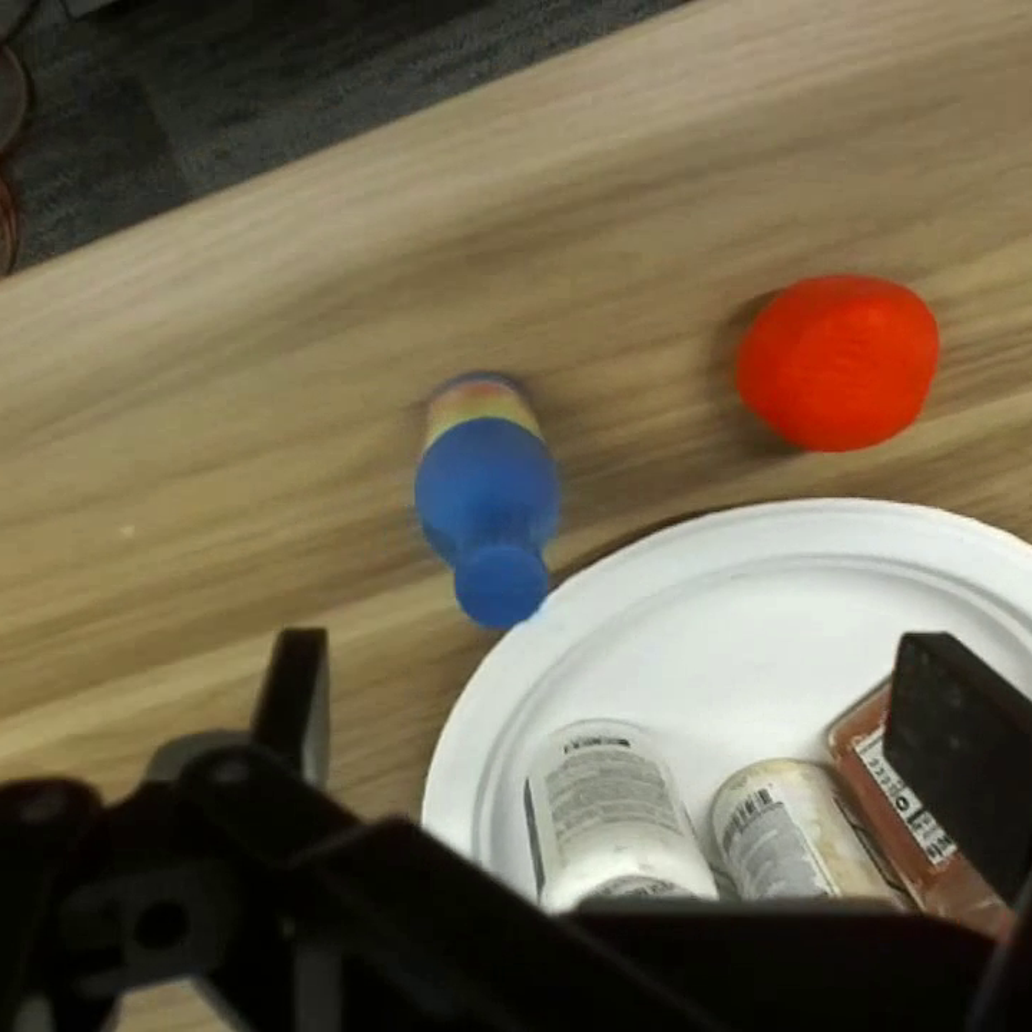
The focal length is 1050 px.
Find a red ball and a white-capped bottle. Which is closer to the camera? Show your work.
Red ball: pixel (840, 346), depth ≈ 23.9 cm
White-capped bottle: pixel (604, 807), depth ≈ 28.2 cm
Comparison: 23.9 < 28.2
Closer: red ball
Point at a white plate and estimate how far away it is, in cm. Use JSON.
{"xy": [718, 635], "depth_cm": 30.9}
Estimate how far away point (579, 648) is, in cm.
29.8
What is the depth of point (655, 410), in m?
0.29
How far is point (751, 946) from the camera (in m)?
0.09
